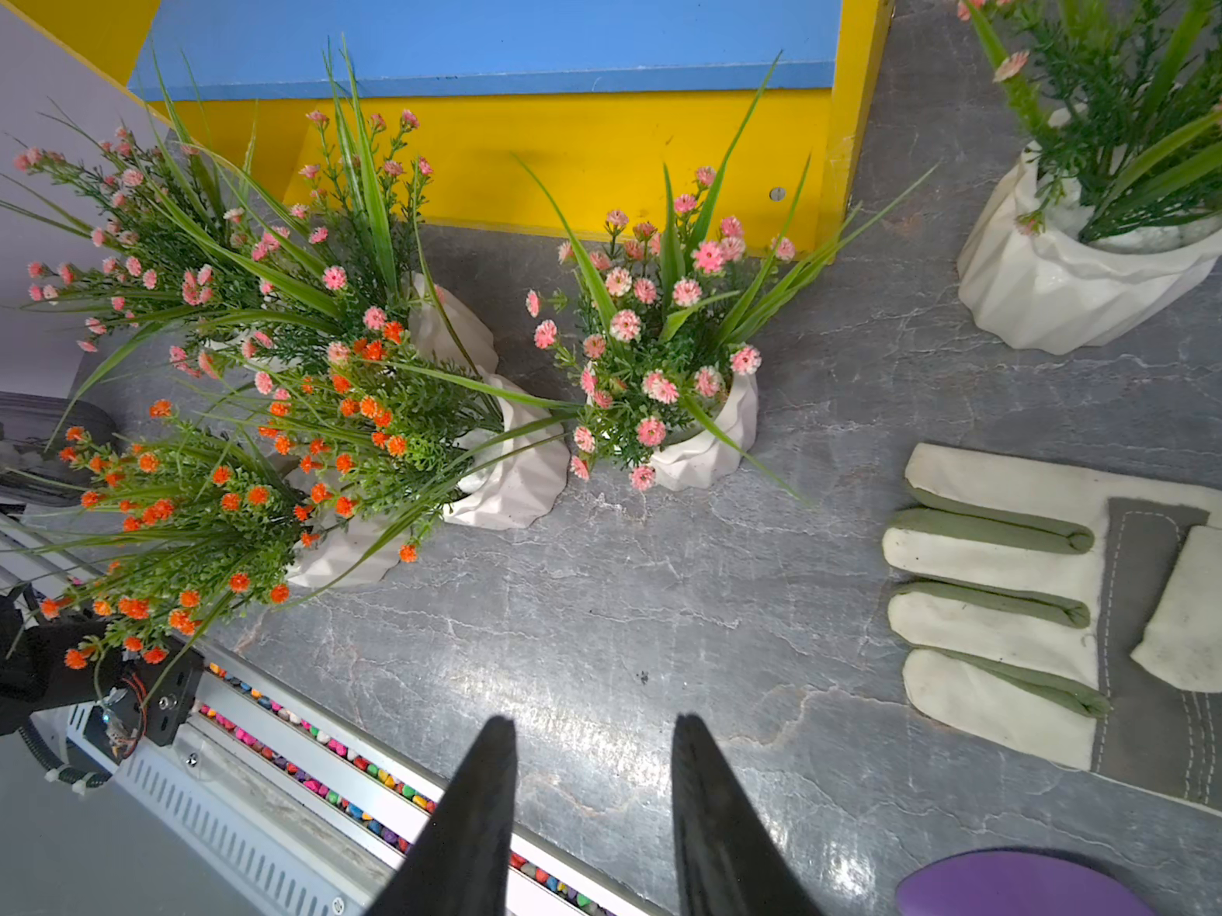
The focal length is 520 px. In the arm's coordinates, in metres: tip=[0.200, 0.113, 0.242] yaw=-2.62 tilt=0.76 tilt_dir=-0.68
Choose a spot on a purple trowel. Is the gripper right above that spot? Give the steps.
Purple trowel: pixel (984, 890)
Going straight down, the gripper lands at: (716, 639)
Error right in the picture ≈ 0.119 m
Error up in the picture ≈ -0.101 m
Picture right, in the arm's axes = (cos(yaw), sin(yaw)) = (cos(-2.62), sin(-2.62)) = (-0.867, -0.498)
Picture up, in the arm's axes = (-sin(yaw), cos(yaw)) = (0.498, -0.867)
Move = error right × picture right + error up × picture up = 0.119 × (-0.867, -0.498) + (-0.101) × (0.498, -0.867) = (-0.153, 0.028) m
Goal = tip + move = (0.200, 0.113) + (-0.153, 0.028) = (0.047, 0.141) m
Distance to move = √((-0.153)² + 0.028²) = 0.156 m
Lined up (within 0.02 m)? 0.156 ≥ 0.02, so no
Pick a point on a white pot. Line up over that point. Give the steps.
White pot: pixel (695, 460)
Going straight down, the gripper lands at: (716, 639)
Error right in the picture ≈ 0.000 m
Error up in the picture ≈ 0.086 m
Picture right, in the arm's axes = (cos(yaw), sin(yaw)) = (cos(-2.62), sin(-2.62)) = (-0.867, -0.498)
Picture up, in the arm's axes = (-sin(yaw), cos(yaw)) = (0.498, -0.867)
Move = error right × picture right + error up × picture up = 0.000 × (-0.867, -0.498) + 0.086 × (0.498, -0.867) = (0.043, -0.075) m
Goal = tip + move = (0.200, 0.113) + (0.043, -0.075) = (0.243, 0.038) m
Distance to move = √(0.043² + (-0.075)²) = 0.086 m
Lined up to begin with (within 0.02 m)? 0.086 ≥ 0.02, so no
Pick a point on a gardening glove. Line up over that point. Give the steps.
Gardening glove: pixel (1109, 615)
Going straight down, the gripper lands at: (716, 639)
Error right in the picture ≈ 0.183 m
Error up in the picture ≈ 0.017 m
Picture right, in the arm's axes = (cos(yaw), sin(yaw)) = (cos(-2.62), sin(-2.62)) = (-0.867, -0.498)
Picture up, in the arm's axes = (-sin(yaw), cos(yaw)) = (0.498, -0.867)
Move = error right × picture right + error up × picture up = 0.183 × (-0.867, -0.498) + 0.017 × (0.498, -0.867) = (-0.150, -0.106) m
Goal = tip + move = (0.200, 0.113) + (-0.150, -0.106) = (0.050, 0.007) m
Distance to move = √((-0.150)² + (-0.106)²) = 0.184 m
Lined up to begin with (within 0.02 m)? 0.184 ≥ 0.02, so no
